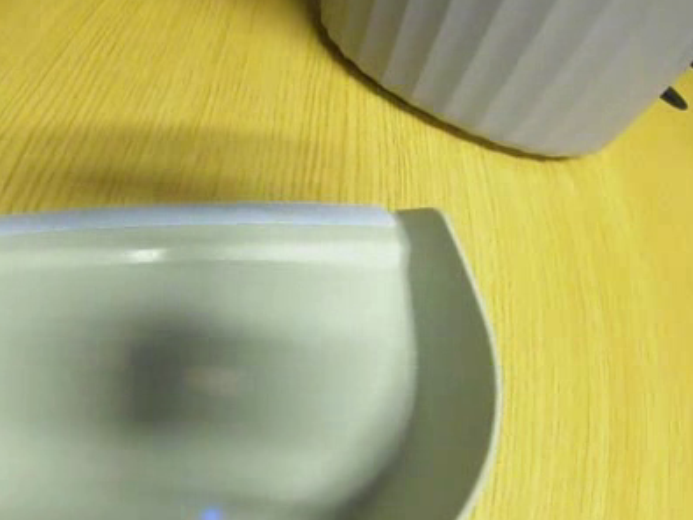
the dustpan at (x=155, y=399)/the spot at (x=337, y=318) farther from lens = The spot at (x=337, y=318).
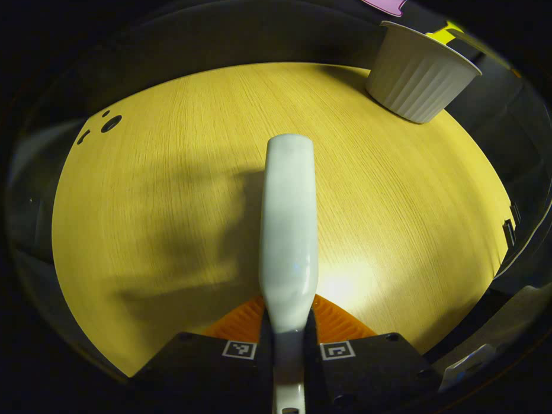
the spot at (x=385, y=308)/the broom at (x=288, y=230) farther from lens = The spot at (x=385, y=308).
